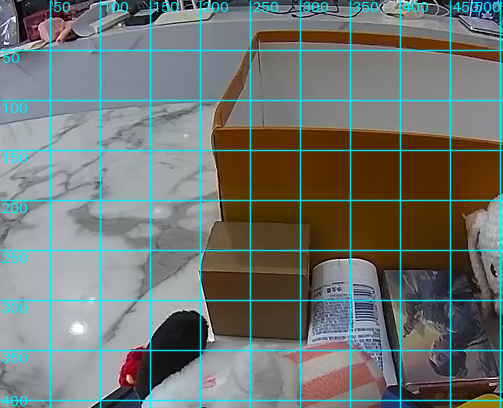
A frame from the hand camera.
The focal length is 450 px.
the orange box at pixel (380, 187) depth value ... 9 inches.
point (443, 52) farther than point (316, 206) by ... 5 inches.
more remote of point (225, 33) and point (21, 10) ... Point (21, 10).
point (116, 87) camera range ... 62 inches.
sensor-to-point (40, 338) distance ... 11 inches.
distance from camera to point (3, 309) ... 12 inches.
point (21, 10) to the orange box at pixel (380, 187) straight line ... 78 inches.
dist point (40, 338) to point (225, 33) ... 52 inches.
